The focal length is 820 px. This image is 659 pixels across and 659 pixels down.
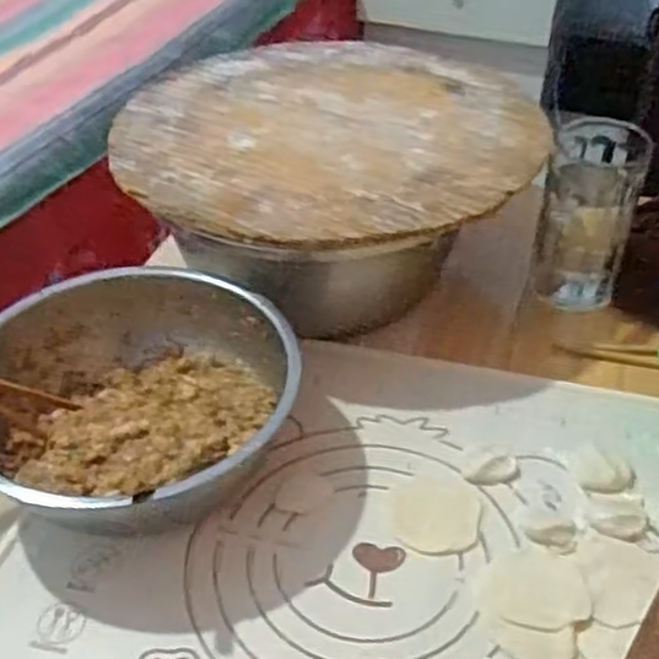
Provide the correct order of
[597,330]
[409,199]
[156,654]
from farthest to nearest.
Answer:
[597,330]
[409,199]
[156,654]

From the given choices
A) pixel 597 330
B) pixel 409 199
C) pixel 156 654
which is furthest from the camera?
pixel 597 330

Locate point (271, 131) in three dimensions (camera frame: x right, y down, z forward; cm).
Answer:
(-4.8, -16.1, 70.5)

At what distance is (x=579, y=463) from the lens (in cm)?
57.9

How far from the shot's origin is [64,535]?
53.5cm

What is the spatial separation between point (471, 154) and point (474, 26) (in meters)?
1.31

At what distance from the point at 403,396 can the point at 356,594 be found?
185 millimetres

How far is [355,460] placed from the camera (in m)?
0.58

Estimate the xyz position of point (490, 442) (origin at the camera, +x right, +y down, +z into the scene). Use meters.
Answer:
(0.119, 0.086, 0.601)

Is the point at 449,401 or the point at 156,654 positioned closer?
the point at 156,654

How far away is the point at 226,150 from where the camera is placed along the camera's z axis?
681mm

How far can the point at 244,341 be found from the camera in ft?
2.07

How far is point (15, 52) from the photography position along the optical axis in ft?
4.20

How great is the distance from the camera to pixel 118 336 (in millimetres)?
648

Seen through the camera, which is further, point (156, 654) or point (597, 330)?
point (597, 330)

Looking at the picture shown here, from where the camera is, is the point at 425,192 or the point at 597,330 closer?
the point at 425,192

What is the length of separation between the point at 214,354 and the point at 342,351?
0.11 meters

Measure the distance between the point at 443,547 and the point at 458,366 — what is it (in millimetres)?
188

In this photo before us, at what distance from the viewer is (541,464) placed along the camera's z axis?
582 millimetres

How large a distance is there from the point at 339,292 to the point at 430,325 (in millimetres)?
88

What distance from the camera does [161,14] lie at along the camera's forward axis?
141.2 centimetres

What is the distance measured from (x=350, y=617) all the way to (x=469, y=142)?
1.282ft

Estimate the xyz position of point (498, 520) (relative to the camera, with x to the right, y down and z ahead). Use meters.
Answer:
(0.113, 0.129, 0.537)
